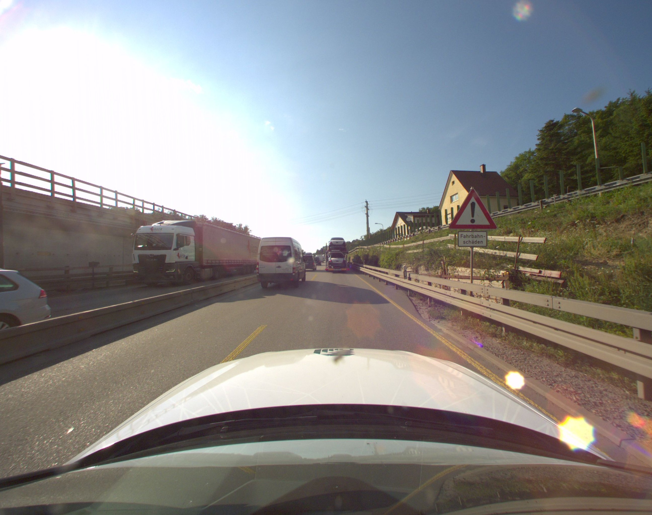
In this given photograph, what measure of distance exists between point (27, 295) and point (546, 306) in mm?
8909

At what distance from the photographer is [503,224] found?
1444cm

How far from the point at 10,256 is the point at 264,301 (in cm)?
682

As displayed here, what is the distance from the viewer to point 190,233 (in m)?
15.2

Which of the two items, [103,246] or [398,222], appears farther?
[398,222]

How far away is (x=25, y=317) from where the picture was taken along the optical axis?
14.8 feet

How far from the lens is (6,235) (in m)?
6.49

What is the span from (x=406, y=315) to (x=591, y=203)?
10.4 m

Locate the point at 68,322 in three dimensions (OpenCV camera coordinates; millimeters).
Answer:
(-4831, 1207, 4502)

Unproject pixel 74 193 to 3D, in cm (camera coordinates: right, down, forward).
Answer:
(-1500, -364, 1431)

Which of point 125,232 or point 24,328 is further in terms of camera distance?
point 125,232

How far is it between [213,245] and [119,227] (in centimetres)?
664

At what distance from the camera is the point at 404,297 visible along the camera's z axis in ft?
30.7

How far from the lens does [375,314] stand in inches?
258

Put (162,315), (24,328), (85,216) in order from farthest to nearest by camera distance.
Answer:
(85,216) → (162,315) → (24,328)

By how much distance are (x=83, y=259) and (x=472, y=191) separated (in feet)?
72.3

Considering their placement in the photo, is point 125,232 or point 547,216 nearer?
point 547,216

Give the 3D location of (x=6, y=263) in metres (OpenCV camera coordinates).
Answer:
(-8.64, 0.19, 6.50)

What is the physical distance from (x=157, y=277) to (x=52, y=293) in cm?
962

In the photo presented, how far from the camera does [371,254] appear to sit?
26769 millimetres

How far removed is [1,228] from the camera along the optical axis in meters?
6.42

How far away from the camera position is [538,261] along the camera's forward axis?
719cm

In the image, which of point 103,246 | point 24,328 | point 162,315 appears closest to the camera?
point 24,328
